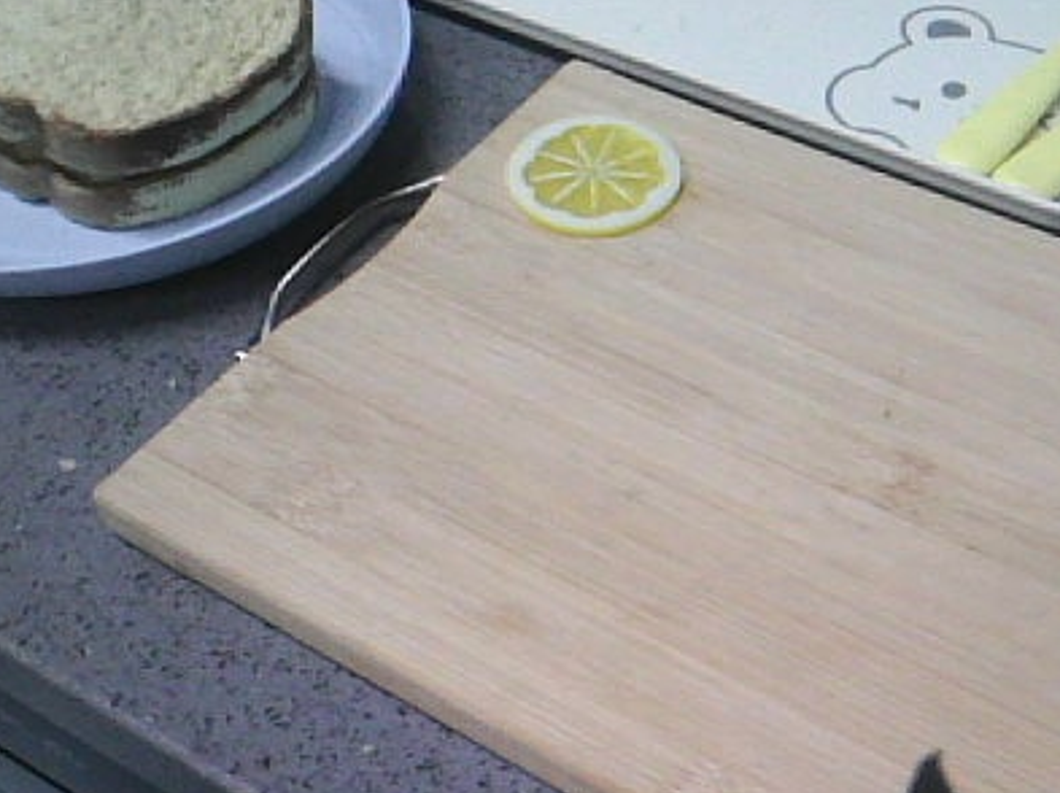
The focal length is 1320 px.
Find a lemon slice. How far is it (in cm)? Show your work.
Position in the image: (592, 176)
Opposite edges: (508, 176), (681, 176)
Apparent size = 681 − 508 = 173 px
Actual size ≈ 5.6 cm
Distance from the camera = focal length × actual size / apparent size = 1320 × 5.6 / 173 = 42.7 cm
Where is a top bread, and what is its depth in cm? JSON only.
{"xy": [101, 60], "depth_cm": 41.9}
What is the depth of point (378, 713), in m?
0.337
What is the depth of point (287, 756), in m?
0.330
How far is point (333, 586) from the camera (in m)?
0.343
